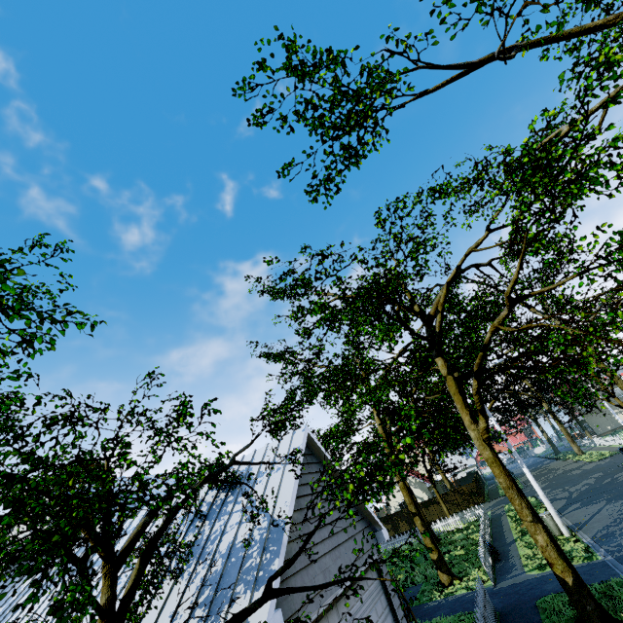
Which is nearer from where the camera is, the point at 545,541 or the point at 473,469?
the point at 545,541

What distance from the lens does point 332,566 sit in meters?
7.22

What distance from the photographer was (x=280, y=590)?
3400mm

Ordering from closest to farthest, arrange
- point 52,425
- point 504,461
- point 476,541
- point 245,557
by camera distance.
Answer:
point 52,425
point 245,557
point 476,541
point 504,461

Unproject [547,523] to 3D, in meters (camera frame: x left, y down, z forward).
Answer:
(-12.05, 10.81, 15.91)

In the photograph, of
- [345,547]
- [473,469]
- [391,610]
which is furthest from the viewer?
[473,469]

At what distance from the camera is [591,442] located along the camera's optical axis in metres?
44.6

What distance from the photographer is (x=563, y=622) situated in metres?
8.55

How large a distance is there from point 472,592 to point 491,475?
2547 inches

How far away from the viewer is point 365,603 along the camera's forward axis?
25.6 ft

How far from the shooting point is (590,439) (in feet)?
145

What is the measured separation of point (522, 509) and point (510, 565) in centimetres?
837

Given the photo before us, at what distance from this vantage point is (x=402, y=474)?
10.1 feet

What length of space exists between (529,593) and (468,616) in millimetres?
2319

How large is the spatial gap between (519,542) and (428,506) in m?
23.7

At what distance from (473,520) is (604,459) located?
17000 millimetres

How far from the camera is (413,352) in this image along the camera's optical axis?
13359 millimetres

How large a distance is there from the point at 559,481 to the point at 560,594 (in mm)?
25970

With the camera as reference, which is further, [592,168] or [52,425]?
[592,168]

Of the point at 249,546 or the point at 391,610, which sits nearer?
the point at 249,546

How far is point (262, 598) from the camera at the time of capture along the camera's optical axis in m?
3.37

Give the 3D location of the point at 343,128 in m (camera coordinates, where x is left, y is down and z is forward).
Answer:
(-0.83, -4.80, 8.16)

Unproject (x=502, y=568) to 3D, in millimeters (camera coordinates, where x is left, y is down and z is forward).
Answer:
(-8813, 11818, 14352)
